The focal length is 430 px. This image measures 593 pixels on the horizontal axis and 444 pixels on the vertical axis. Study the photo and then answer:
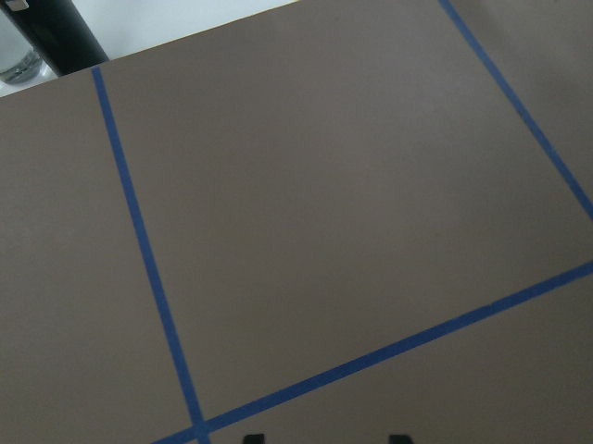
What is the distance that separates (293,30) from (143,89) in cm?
18.0

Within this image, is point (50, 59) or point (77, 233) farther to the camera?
point (50, 59)

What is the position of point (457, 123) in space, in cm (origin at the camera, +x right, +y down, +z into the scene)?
(16.3, -10.3, 43.8)

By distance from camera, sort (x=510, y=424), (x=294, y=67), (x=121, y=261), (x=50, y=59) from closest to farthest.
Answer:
1. (x=510, y=424)
2. (x=121, y=261)
3. (x=294, y=67)
4. (x=50, y=59)

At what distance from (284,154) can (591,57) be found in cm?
34.6

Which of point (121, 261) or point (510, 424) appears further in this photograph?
point (121, 261)

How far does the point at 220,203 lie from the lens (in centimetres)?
41.9

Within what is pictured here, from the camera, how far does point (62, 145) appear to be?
0.45 m

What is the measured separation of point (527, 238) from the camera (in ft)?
1.29

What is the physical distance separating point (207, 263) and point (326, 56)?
0.852ft

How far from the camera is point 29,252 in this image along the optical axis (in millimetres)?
410

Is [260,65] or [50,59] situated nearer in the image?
[260,65]

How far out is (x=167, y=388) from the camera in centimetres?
36.3

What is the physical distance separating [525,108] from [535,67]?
55 millimetres

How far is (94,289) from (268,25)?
1.114ft

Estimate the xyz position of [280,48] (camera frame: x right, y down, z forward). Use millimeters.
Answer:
(-19, -196, 479)

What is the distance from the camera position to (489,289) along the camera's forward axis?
0.38m

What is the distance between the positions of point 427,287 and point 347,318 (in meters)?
0.08

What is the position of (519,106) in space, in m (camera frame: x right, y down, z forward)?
(0.228, -0.121, 0.441)

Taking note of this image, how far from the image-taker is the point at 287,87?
0.46m

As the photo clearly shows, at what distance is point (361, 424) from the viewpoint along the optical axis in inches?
13.69

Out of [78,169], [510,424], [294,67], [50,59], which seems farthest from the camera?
[50,59]

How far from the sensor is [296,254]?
398 millimetres
